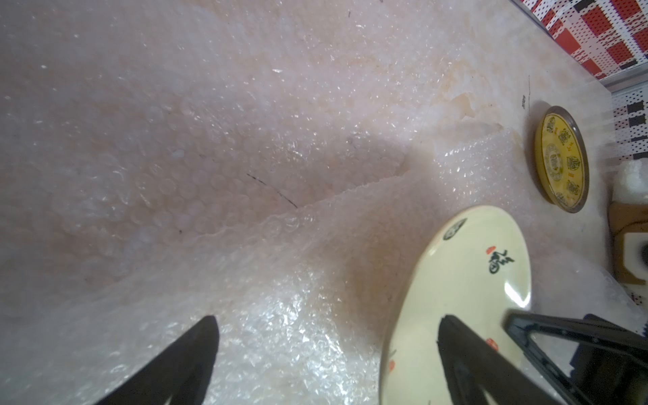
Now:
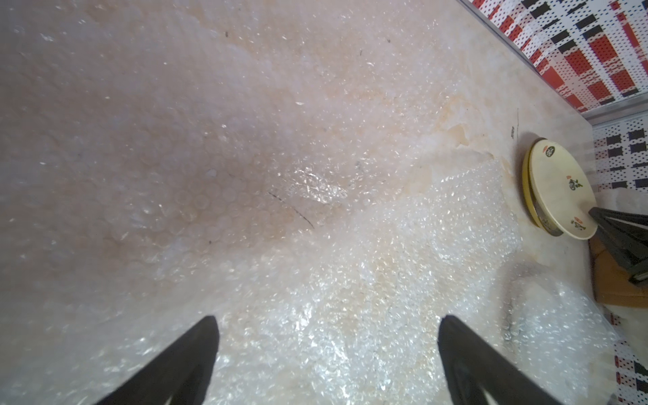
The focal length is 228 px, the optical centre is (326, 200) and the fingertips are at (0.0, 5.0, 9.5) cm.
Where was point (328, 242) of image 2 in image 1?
[318, 226]
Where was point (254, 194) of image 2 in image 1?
[230, 175]
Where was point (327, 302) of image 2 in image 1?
[319, 293]
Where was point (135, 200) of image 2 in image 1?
[87, 186]
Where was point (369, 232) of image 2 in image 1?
[363, 214]
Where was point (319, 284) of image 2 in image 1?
[308, 273]
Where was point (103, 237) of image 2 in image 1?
[51, 230]
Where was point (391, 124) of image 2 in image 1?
[386, 94]
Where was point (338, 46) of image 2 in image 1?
[322, 7]
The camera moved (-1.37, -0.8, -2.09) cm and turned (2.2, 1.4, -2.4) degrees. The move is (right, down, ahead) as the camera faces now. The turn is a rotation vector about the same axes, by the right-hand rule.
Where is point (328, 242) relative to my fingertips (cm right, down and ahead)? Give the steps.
Same point in image 1: (318, 226)
Lens distortion: small
Corrected for the turn = (318, 226) rotated by (-2.2, -1.4, 2.4) degrees = (311, 234)
Parallax in x = 311 - 328 = -17 px
Pixels from centre = 311 - 326 = -15 px
Depth = (focal length * move right - pixels from centre * move ahead) / parallax = (228 * (-1.37) - (-15) * (-2.09)) / (-17) = (-312.36 - 31.35) / (-17) = -343.71 / (-17) = 20.2 cm
Right of the camera: about 0.2 cm
Down from the camera: about 3.5 cm
From the fingertips = (right, down, depth) - fingertips = (0.2, 3.5, 20.2) - (0.0, 5.0, 9.5) = (0.2, -1.5, 10.7) cm
Between the fingers? no
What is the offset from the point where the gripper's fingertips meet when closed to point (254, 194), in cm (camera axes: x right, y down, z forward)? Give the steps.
Same point in image 1: (230, 175)
Lens distortion: small
Corrected for the turn = (230, 175) rotated by (-2.2, -1.4, 2.4) degrees = (225, 179)
Parallax in x = 225 - 254 = -29 px
Pixels from centre = 225 - 326 = -101 px
Depth = (focal length * move right - pixels from centre * move ahead) / parallax = (228 * (-1.37) - (-101) * (-2.09)) / (-29) = (-312.36 - 211.09) / (-29) = -523.45 / (-29) = 18.1 cm
Right of the camera = (x - centre x) * depth / focal length = (254 - 326) * 18.1 / 228 = -5.7 cm
Down from the camera = (y - centre y) * depth / focal length = (194 - 200) * 18.1 / 228 = -0.5 cm
From the fingertips = (right, down, depth) - fingertips = (-5.7, -0.5, 18.1) - (0.0, 5.0, 9.5) = (-5.7, -5.5, 8.6) cm
Between the fingers? no
